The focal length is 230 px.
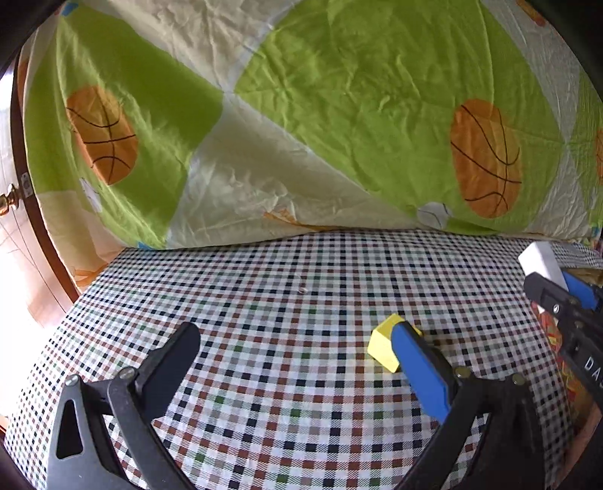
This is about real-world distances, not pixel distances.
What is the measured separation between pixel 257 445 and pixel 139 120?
1.106 ft

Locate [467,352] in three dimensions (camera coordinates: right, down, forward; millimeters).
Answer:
(148, 81, 144)

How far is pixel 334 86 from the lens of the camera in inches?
6.97

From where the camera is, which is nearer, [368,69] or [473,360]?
[473,360]

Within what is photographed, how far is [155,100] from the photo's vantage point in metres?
0.18

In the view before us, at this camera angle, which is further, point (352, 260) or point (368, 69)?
point (352, 260)

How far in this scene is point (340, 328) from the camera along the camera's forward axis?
187 mm

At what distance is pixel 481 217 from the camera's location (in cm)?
24.1

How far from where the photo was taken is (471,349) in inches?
5.74

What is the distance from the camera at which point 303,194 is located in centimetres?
26.9

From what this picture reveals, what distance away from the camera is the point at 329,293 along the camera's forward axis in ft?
0.73

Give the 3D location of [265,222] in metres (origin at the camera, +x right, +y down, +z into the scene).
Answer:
(-0.037, -0.045, 0.289)

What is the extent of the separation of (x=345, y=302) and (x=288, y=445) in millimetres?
138

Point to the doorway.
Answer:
[14, 264]

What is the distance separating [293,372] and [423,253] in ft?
0.71

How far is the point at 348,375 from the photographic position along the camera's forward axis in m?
0.15

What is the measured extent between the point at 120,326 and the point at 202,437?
16.0cm

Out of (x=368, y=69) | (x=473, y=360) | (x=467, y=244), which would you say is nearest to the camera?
(x=473, y=360)

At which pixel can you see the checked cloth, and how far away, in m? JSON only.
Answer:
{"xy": [283, 301], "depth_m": 0.218}
